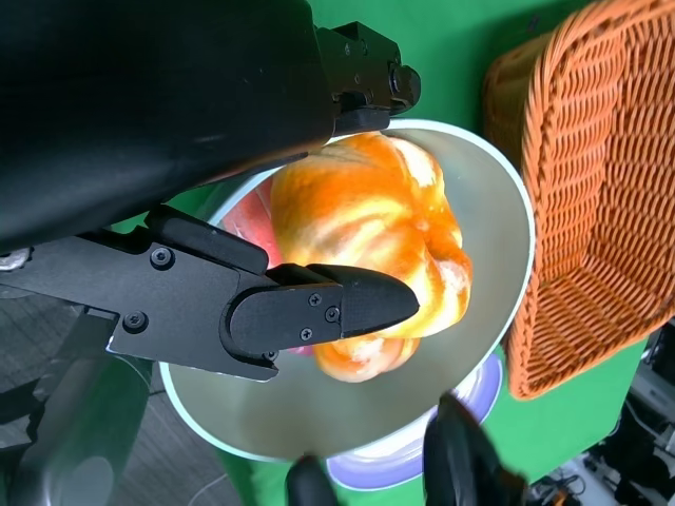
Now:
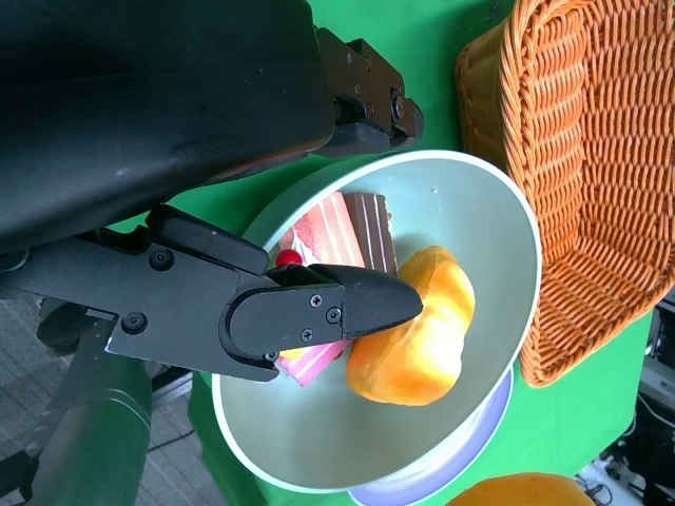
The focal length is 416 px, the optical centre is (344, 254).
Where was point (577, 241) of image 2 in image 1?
[584, 259]
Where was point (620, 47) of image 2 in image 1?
[659, 73]
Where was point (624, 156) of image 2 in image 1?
[646, 183]
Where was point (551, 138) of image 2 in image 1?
[572, 157]
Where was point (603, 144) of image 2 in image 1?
[626, 169]
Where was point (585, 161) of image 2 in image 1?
[605, 183]
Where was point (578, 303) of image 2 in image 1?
[575, 321]
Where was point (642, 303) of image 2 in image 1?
[639, 329]
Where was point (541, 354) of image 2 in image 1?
[529, 369]
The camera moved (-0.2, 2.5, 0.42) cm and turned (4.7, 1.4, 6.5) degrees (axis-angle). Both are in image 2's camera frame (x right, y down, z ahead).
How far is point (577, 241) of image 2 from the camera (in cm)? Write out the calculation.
Match in image 1: (584, 259)
Lens distortion: small
Corrected for the turn = (584, 259) rotated by (-4.7, -1.4, -6.5) degrees = (572, 266)
Parallax in y = 266 - 241 = 25 px
Pixels from centre = 266 - 254 = 12 px
Depth = (focal length * move down - pixels from centre * move ahead) / parallax = (416 * 2.5 - 12 * 0.42) / 25 = (1040 - 5.04) / 25 = 1034.96 / 25 = 41.4 cm
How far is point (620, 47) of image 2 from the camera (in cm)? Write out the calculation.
Match in image 1: (659, 73)
Lens distortion: small
Corrected for the turn = (659, 73) rotated by (-4.7, -1.4, -6.5) degrees = (614, 83)
Parallax in y = 83 - 47 = 36 px
Pixels from centre = 83 - 254 = -171 px
Depth = (focal length * move down - pixels from centre * move ahead) / parallax = (416 * 2.5 - (-171) * 0.42) / 36 = (1040 - (-71.82)) / 36 = 1111.82 / 36 = 30.9 cm
